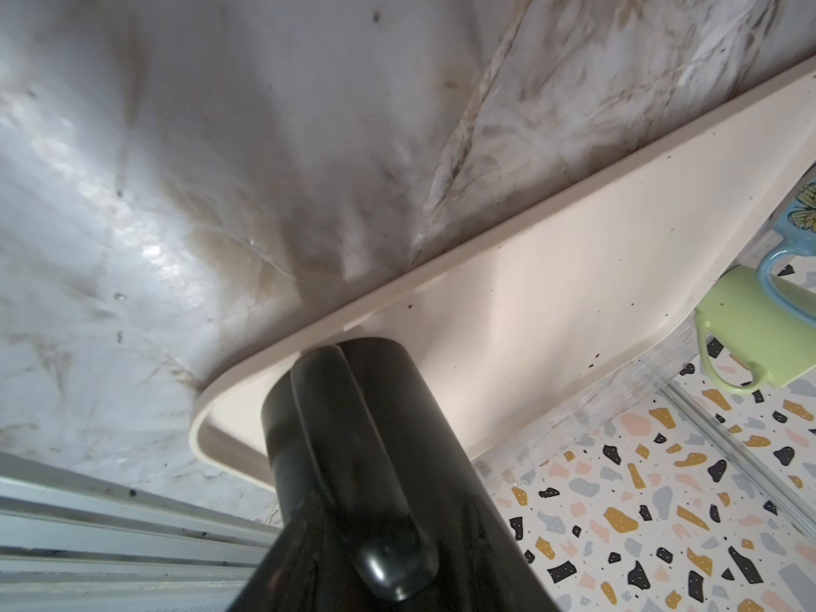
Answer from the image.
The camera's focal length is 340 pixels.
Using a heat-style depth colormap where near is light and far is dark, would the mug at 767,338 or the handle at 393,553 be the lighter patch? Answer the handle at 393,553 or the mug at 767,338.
The handle.
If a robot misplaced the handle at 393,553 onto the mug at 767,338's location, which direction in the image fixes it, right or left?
Left.
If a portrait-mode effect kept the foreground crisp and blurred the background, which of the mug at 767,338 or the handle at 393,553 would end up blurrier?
The mug.
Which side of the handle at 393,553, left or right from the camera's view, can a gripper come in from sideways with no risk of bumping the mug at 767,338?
Left.
